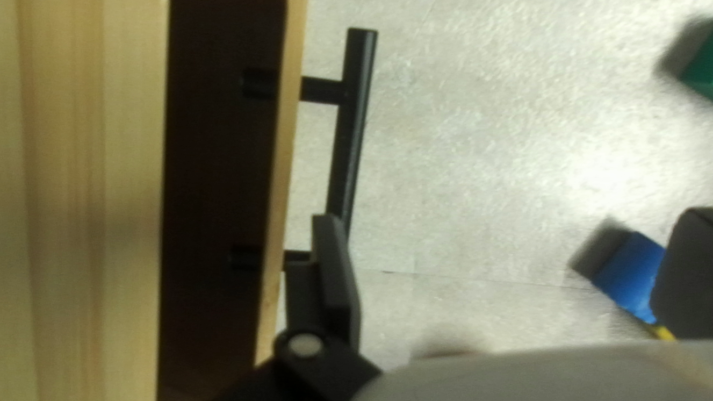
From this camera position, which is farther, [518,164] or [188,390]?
[518,164]

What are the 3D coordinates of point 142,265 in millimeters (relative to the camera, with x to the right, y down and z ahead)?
(-64, 20, 168)

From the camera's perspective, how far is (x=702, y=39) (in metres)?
0.339

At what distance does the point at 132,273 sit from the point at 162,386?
0.058m

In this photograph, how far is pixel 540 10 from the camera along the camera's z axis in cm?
32.3

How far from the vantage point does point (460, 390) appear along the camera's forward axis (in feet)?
0.256

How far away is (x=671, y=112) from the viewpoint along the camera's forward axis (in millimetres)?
350

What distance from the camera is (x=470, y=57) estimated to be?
12.85 inches

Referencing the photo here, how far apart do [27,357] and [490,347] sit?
0.946 feet

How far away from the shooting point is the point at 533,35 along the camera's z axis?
12.84 inches

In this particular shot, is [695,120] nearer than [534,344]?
Yes

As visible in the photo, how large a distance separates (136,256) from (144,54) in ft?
0.193

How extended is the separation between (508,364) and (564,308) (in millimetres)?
321

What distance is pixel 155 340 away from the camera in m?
0.177

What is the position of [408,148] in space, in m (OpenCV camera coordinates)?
(0.029, -0.030, 0.337)

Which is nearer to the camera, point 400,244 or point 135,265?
point 135,265

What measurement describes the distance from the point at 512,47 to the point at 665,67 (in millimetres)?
87

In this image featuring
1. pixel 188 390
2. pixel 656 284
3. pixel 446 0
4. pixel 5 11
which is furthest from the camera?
pixel 446 0

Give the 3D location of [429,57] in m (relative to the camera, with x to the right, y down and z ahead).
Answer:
(0.039, -0.077, 0.324)

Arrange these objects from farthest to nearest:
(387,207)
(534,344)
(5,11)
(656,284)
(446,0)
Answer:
(534,344) > (387,207) > (446,0) > (656,284) > (5,11)

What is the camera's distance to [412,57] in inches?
12.72

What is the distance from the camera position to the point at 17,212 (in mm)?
157

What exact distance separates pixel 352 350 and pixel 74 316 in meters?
0.108
